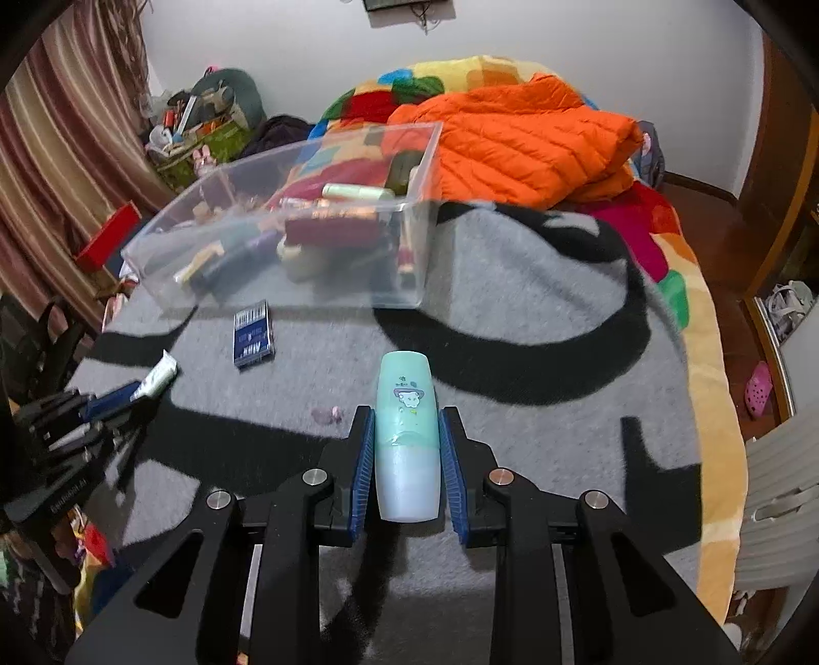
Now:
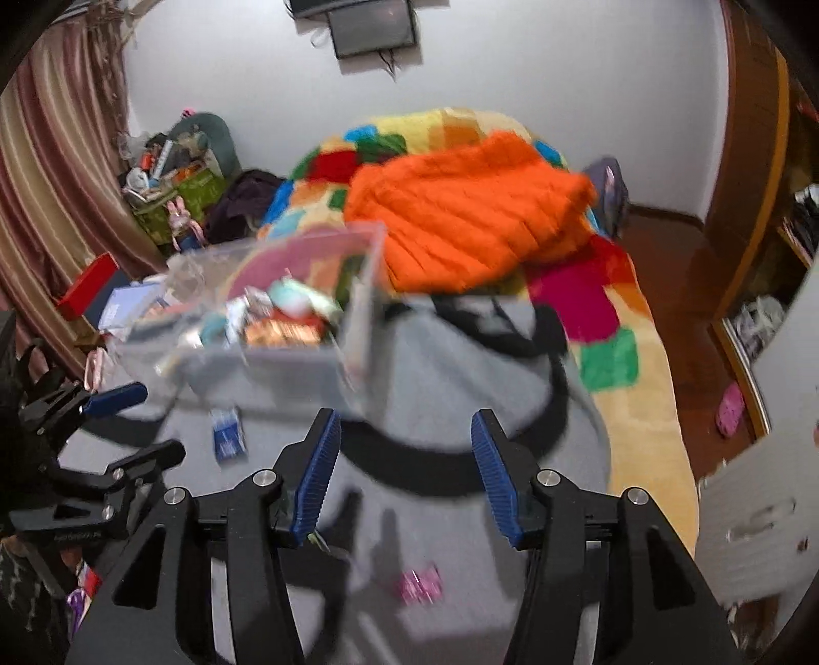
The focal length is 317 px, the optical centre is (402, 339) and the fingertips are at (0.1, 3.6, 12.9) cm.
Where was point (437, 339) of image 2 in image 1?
[503, 232]
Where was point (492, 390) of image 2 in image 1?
[567, 284]
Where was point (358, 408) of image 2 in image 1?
[414, 293]
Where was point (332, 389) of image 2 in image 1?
[382, 281]
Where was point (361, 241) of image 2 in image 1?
[418, 135]
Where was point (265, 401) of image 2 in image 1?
[302, 300]
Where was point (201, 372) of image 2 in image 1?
[228, 275]
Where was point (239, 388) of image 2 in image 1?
[272, 288]
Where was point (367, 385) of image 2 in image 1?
[424, 273]
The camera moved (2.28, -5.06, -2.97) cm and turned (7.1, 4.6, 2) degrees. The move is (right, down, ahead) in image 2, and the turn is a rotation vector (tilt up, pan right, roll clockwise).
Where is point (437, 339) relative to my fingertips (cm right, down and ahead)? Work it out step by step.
Match in image 1: (503, 232)
Lens distortion: too large to triangulate
Depth by eye: about 24.7 cm
Right of the camera = (x - centre x) * depth / focal length = (437 - 402) * 24.7 / 317 = 2.7 cm
Down from the camera = (y - centre y) * depth / focal length = (339 - 339) * 24.7 / 317 = 0.0 cm
Offset = (right, down, depth) - fingertips = (2.7, 0.0, 24.7) - (0.1, 3.6, 12.9) = (2.6, -3.6, 11.8) cm
Would the fingertips close on that exact spot? no
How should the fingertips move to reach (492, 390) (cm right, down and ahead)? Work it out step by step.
Match in image 1: (567, 284)
Lens distortion: too large to triangulate
Depth by eye: about 21.5 cm
Right of the camera: about 6.4 cm
Down from the camera: about 3.5 cm
Offset = (right, down, depth) - fingertips = (6.4, 3.5, 21.5) - (0.1, 3.6, 12.9) = (6.3, -0.1, 8.6) cm
Would the fingertips close on that exact spot? no
